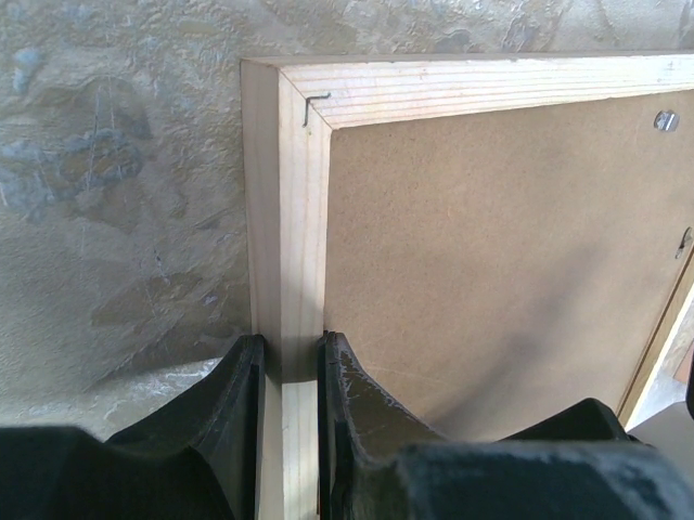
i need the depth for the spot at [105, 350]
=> Depth: 12.3 centimetres.
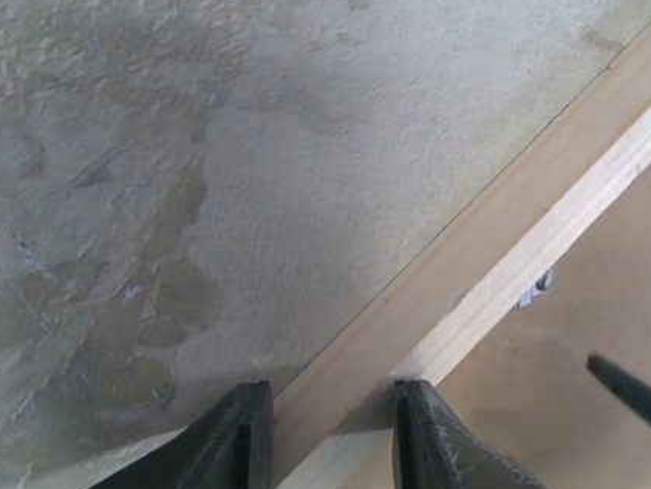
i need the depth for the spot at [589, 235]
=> Depth: 18.5 centimetres.
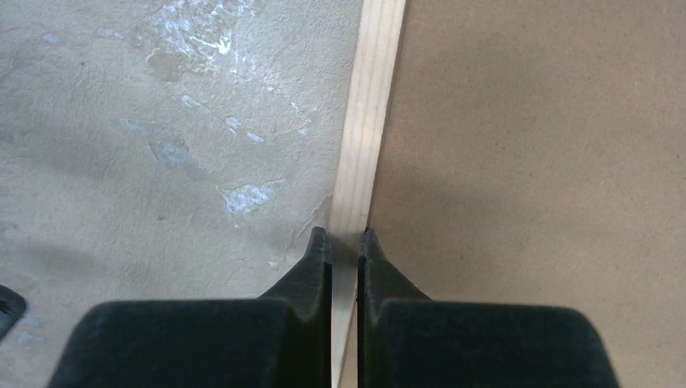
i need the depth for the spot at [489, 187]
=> Depth: 15.5 centimetres.
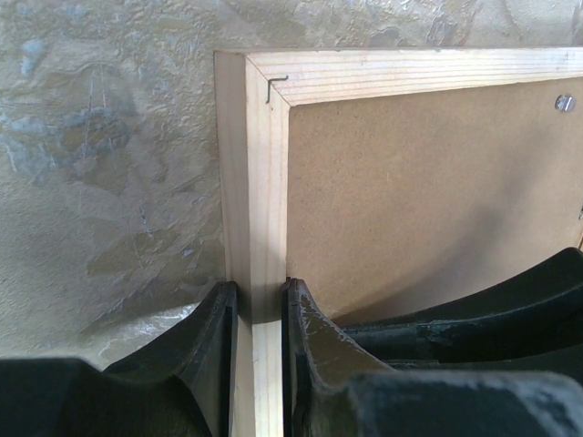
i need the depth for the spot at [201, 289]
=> Depth: 14.6 centimetres.
